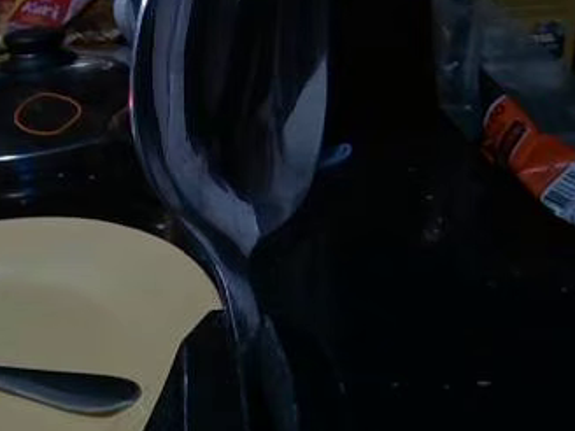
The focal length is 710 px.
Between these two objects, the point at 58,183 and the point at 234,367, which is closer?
the point at 234,367

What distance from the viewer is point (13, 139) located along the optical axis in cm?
44.6

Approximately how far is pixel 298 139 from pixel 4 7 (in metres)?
0.67

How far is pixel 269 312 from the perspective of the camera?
0.10 metres

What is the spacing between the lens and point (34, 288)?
300 millimetres

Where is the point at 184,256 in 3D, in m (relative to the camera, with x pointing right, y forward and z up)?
(-0.042, 0.289, -0.016)

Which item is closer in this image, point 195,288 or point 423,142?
point 195,288

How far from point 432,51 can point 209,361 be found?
0.40m

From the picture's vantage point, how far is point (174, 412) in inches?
3.10

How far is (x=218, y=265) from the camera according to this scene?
0.335ft

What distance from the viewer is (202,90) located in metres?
0.11

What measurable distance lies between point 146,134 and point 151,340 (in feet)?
0.53

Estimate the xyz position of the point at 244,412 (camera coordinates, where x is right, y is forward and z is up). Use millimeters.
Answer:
(-5, 78, -22)

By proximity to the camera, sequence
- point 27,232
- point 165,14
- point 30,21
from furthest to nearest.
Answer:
point 30,21 → point 27,232 → point 165,14

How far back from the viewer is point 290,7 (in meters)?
0.12

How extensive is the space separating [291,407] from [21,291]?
24.8 cm

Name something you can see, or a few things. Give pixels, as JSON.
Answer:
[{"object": "spoon", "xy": [237, 53]}]

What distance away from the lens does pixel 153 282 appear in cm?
28.2
